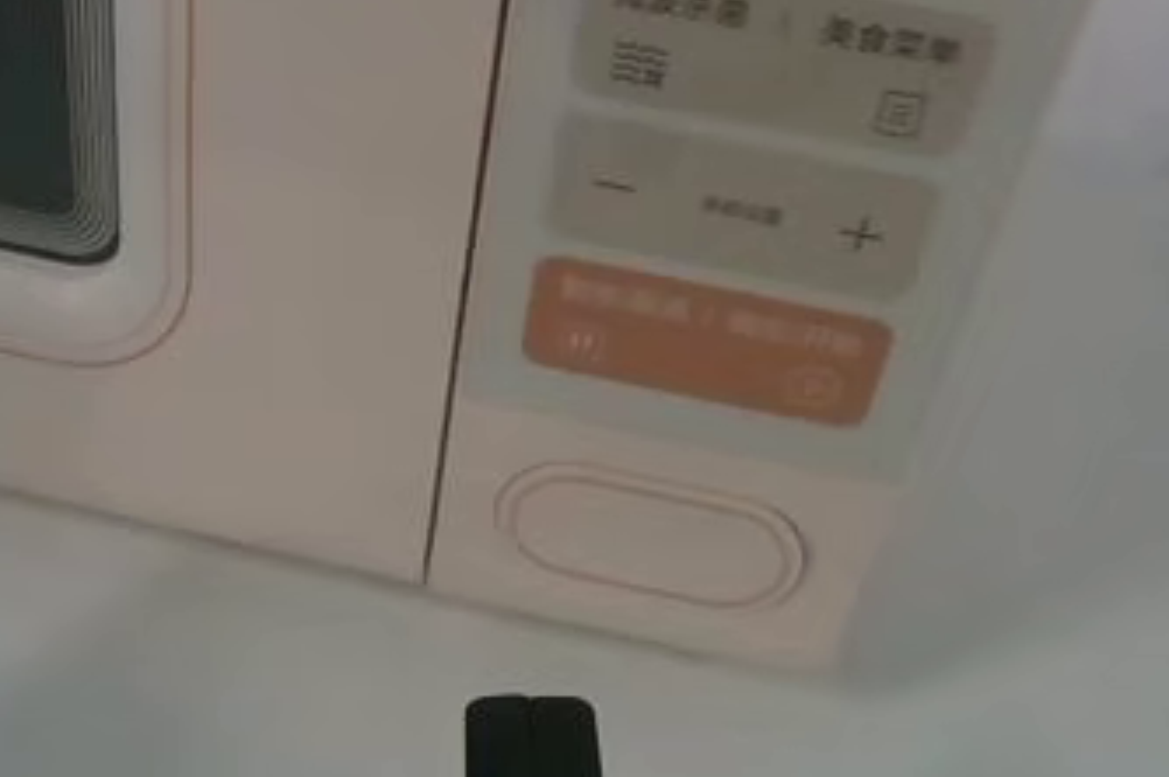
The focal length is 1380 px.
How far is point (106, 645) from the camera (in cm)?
27.3
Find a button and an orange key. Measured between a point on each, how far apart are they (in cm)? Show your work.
Button: at (656, 537), depth ≈ 25.6 cm
Orange key: at (708, 341), depth ≈ 23.1 cm
Gap across the image ≈ 3.8 cm
Depth gap = 25.6 - 23.1 = 2.5 cm
Total distance = √(gap across the image² + depth gap²) = √(3.8² + 2.5²) = 4.5 cm
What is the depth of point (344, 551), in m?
0.277
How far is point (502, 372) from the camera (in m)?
0.243
